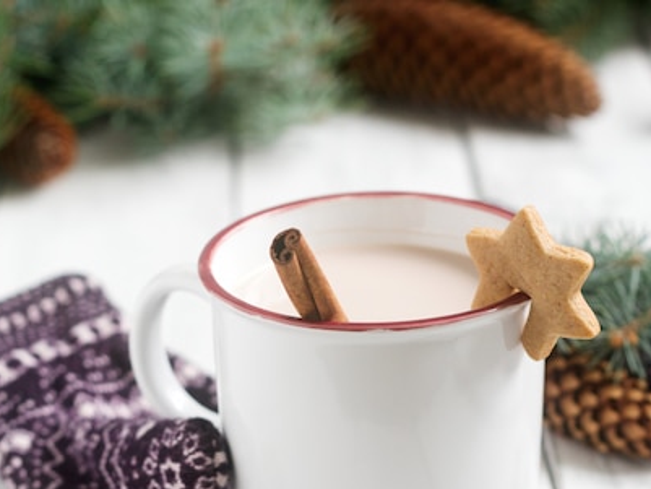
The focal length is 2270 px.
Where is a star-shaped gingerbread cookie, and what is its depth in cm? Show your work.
Position in the image: (534, 280)
Endpoints: (489, 228), (580, 337)
Size in pixels = √((580 − 489)² + (337 − 228)²) = 142 px
Physical size ≈ 3.5 cm
Depth = focal length × physical size / size in pixels = 2270 × 3.5 / 142 = 56.0 cm
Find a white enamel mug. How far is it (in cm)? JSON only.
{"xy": [361, 408], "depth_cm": 56.0}
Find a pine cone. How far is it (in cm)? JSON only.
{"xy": [609, 410], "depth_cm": 66.1}
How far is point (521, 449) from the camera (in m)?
0.59
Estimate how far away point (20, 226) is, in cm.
83.6
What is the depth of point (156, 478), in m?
0.60
